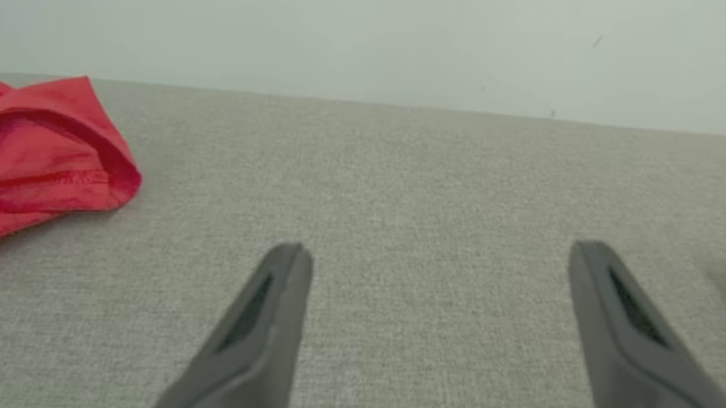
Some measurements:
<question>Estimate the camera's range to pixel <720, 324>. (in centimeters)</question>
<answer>Close to 26.2 cm.</answer>
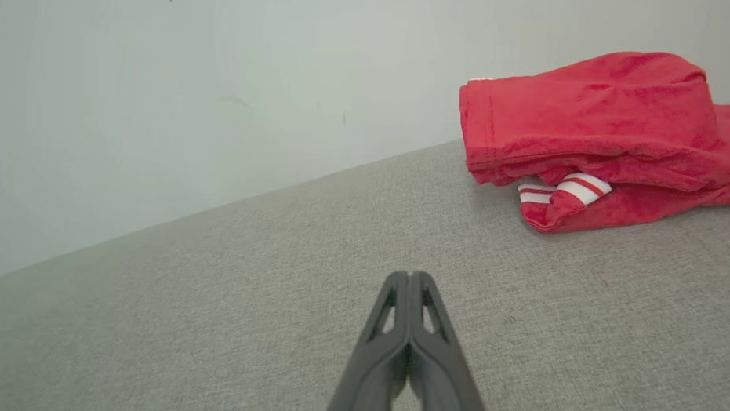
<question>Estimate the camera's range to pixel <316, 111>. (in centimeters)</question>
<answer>Close to 68.2 cm.</answer>
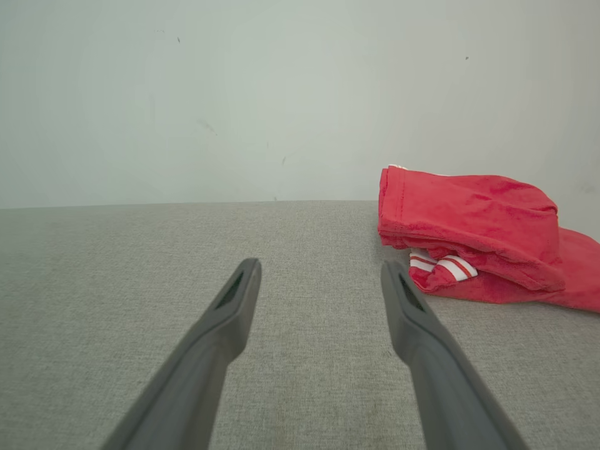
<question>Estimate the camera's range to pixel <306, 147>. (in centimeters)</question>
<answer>Close to 67.7 cm.</answer>
